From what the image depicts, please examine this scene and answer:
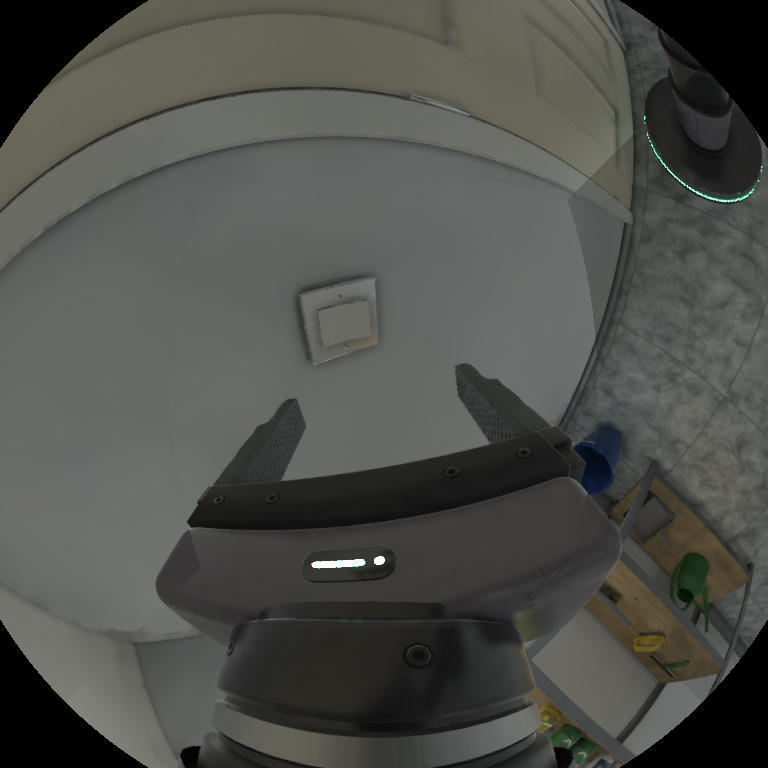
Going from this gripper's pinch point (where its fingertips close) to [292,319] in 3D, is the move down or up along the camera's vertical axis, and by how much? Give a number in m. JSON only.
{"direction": "up", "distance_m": 0.077}

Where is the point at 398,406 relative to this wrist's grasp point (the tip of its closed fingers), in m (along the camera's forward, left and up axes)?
(0.246, -0.028, -0.027)

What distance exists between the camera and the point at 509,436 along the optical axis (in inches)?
3.83

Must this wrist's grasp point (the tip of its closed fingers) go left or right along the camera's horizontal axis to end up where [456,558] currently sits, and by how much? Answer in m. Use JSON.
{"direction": "right", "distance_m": 0.018}

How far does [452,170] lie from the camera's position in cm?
25.4

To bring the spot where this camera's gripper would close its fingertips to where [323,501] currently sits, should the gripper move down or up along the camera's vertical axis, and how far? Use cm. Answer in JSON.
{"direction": "down", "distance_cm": 2.1}

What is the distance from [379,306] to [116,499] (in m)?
0.471

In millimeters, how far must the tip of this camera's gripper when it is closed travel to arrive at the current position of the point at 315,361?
139

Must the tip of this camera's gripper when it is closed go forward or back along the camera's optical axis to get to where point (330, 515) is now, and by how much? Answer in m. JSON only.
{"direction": "back", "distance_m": 0.126}

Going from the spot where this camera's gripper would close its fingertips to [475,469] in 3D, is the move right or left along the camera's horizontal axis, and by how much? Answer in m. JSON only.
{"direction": "right", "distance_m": 0.028}

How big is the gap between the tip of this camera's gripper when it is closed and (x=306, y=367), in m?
0.152

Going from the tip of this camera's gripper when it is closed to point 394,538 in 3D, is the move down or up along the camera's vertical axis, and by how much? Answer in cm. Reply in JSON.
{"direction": "down", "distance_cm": 2.2}

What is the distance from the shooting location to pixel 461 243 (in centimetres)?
32.3

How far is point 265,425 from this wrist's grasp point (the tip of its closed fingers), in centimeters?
7.7

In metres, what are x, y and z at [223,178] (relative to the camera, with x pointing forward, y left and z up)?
(0.157, 0.138, 0.176)

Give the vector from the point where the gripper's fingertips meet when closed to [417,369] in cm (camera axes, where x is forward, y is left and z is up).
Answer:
(22.3, -5.5, 3.1)

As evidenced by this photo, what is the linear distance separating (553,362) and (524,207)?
0.523 metres

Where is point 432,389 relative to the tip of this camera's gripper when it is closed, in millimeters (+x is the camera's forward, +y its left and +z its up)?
(270, -87, 0)

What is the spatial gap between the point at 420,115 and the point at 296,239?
0.640 ft

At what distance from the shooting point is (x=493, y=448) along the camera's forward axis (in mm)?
71
